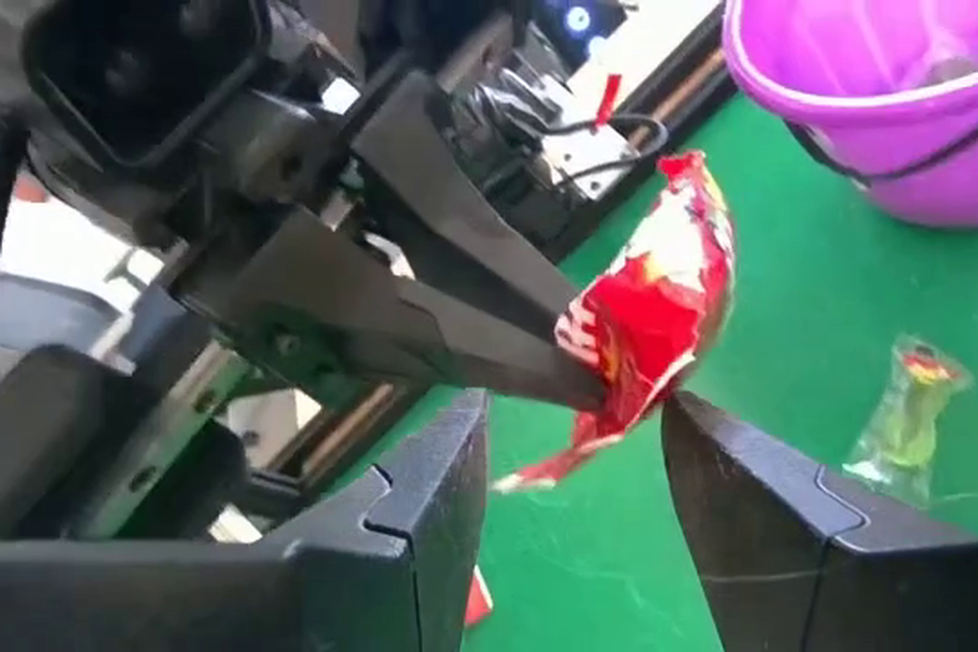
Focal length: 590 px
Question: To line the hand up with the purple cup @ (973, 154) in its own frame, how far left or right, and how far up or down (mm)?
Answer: right: 153, then up: 38

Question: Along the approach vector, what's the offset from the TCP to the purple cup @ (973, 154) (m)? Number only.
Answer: 0.130

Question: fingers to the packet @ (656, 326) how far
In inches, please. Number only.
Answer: 0.9

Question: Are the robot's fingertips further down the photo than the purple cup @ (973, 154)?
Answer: yes

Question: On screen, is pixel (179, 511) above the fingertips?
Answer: no

